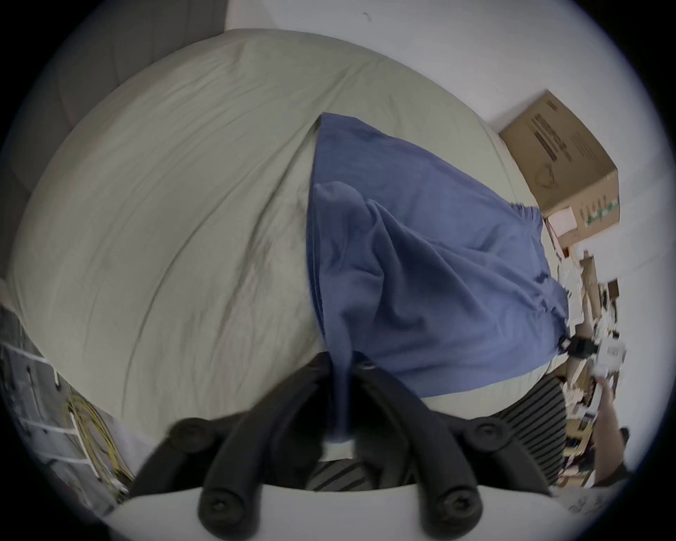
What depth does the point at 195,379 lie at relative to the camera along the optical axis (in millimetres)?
92

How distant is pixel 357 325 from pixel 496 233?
25.9 centimetres

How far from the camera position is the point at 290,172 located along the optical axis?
15.6 cm

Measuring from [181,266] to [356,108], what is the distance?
29.2cm

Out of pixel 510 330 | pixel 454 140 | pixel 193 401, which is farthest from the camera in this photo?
pixel 454 140

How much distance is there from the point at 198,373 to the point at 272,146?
195mm

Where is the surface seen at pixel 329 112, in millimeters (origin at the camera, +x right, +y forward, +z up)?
(-12, 203, 203)

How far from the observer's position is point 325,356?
0.101m

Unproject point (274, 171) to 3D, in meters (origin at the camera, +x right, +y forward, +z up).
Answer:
(-0.054, 0.152, 0.085)

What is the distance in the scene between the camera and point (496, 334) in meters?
0.175

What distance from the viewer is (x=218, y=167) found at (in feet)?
0.447

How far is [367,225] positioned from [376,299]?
5.8 cm

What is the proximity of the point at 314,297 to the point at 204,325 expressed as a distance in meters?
0.076

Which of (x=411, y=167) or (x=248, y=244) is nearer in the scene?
(x=248, y=244)

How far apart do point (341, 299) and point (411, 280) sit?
0.066m

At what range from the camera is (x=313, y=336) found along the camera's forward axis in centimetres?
12.6

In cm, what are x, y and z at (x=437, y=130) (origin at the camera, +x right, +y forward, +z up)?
(19.6, 29.9, 27.7)

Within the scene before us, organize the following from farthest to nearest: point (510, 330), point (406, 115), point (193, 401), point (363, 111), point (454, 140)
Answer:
point (454, 140)
point (406, 115)
point (363, 111)
point (510, 330)
point (193, 401)

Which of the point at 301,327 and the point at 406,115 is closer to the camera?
the point at 301,327

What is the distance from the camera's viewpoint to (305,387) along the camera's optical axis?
7.2 cm

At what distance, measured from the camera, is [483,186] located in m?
0.268

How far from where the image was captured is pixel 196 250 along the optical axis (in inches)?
4.50

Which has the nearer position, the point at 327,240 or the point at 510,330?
the point at 327,240
